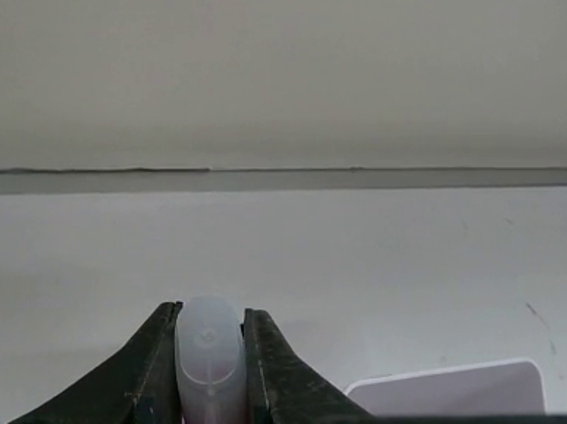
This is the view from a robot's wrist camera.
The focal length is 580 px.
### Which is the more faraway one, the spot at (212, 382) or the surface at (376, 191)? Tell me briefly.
The surface at (376, 191) sits farther back.

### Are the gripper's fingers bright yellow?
No, the gripper's fingers are black.

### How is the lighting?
Dim and soft

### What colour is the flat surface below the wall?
The flat surface is white or pale grey.

